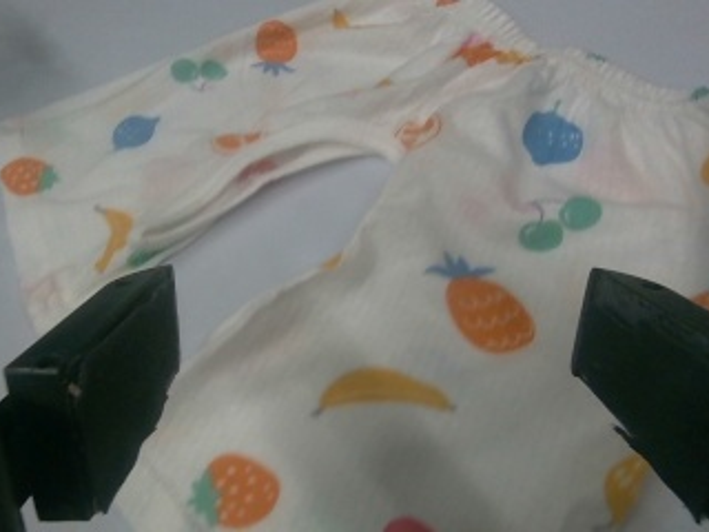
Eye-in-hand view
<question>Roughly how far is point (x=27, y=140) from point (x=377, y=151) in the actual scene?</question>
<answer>203 mm</answer>
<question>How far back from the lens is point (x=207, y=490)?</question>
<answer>157 mm</answer>
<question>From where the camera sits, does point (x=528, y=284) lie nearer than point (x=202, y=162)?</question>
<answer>yes</answer>
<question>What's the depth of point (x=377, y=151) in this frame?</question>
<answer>218 mm</answer>
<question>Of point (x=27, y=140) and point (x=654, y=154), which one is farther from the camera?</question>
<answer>point (x=27, y=140)</answer>
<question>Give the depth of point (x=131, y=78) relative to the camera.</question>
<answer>282 mm</answer>
